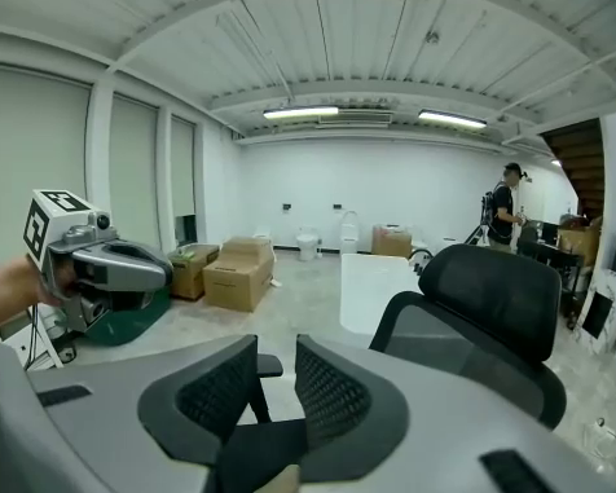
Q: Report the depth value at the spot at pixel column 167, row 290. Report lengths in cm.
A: Seen from the camera, the spot at pixel column 167, row 290 lies at a depth of 176.7 centimetres.
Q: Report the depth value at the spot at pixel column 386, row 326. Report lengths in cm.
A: Seen from the camera, the spot at pixel column 386, row 326 lies at a depth of 59.3 centimetres.
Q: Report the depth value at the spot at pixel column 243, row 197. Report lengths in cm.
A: Seen from the camera, the spot at pixel column 243, row 197 lies at a depth of 437.2 centimetres.
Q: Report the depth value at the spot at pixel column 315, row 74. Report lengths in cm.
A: Seen from the camera, the spot at pixel column 315, row 74 lies at a depth of 213.3 centimetres.
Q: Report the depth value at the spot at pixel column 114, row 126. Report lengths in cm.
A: Seen from the camera, the spot at pixel column 114, row 126 lies at a depth of 135.8 centimetres.
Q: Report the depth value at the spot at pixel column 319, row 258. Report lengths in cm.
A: Seen from the camera, the spot at pixel column 319, row 258 lies at a depth of 407.9 centimetres.
